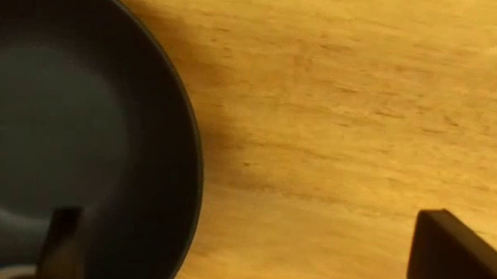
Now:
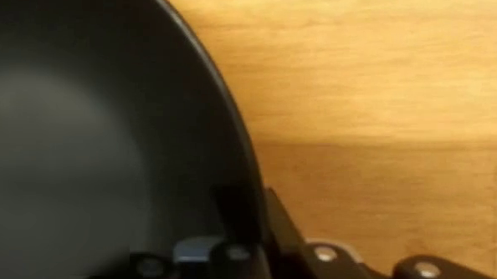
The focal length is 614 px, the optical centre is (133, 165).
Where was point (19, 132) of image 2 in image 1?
out of view
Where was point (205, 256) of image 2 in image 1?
on the gripper
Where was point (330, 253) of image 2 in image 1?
on the gripper
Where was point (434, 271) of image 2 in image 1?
on the gripper
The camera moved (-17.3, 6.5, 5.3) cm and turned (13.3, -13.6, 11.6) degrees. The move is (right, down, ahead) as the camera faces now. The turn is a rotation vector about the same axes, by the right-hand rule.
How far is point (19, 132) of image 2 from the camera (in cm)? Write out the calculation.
Same point in image 1: out of view, so can't triangulate
Depth ≈ 22.3 cm
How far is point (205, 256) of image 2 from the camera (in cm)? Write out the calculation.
Same point in image 1: it moves with the camera, so can't triangulate
Depth ≈ 13.2 cm
